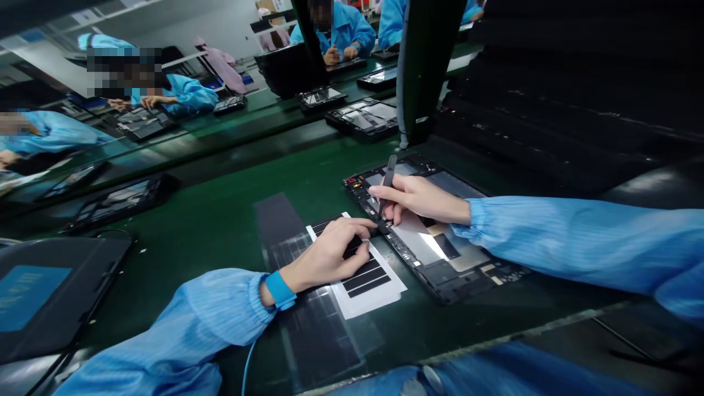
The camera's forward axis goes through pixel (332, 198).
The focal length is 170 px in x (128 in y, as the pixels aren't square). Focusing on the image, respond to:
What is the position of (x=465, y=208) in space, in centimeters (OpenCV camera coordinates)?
(13.3, 1.3, 17.1)

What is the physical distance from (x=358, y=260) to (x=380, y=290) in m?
0.052

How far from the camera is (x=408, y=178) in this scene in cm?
20.5

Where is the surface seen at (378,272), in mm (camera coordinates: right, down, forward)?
(55, 119, 208)

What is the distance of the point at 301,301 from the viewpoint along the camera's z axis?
0.701 ft

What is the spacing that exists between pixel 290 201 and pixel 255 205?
2.81 inches

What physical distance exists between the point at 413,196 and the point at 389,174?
55 millimetres

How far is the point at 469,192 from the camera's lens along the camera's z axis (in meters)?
0.230

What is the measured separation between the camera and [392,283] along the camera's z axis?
0.197 metres

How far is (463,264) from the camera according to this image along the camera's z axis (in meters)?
0.179

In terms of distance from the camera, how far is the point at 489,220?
153 mm

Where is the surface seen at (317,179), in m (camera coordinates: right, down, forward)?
(-0.035, -0.053, 0.364)

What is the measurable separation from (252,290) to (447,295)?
0.664 ft

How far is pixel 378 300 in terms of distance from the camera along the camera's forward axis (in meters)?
0.190

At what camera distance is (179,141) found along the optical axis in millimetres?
874

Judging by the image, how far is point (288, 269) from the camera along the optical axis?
208 millimetres

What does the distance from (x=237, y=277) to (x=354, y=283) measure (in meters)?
0.142

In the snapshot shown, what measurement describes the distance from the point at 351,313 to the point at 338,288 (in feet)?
0.106
